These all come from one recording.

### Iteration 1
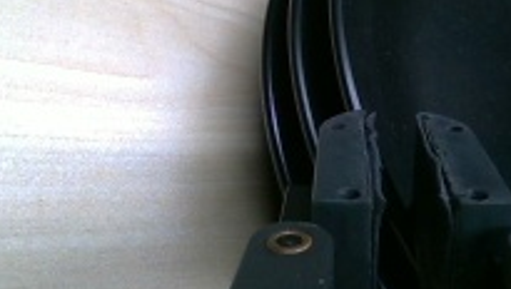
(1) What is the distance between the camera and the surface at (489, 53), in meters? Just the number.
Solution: 0.203
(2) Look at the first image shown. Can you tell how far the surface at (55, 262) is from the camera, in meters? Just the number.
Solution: 0.126

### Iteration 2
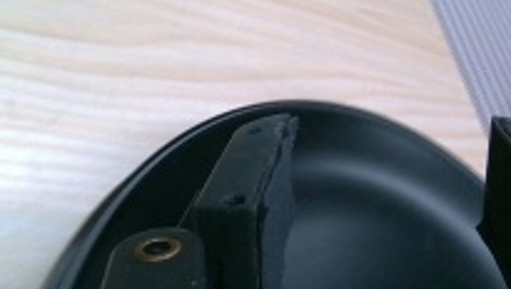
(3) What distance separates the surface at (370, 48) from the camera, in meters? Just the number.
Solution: 0.320
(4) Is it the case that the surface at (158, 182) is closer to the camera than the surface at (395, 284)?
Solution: Yes
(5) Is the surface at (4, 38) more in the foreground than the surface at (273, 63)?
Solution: Yes
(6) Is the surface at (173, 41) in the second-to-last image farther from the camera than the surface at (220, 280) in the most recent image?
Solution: Yes
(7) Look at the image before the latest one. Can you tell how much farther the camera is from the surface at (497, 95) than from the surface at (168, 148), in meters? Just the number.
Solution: 0.046
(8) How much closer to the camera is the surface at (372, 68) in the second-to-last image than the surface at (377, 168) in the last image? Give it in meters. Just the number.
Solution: 0.055
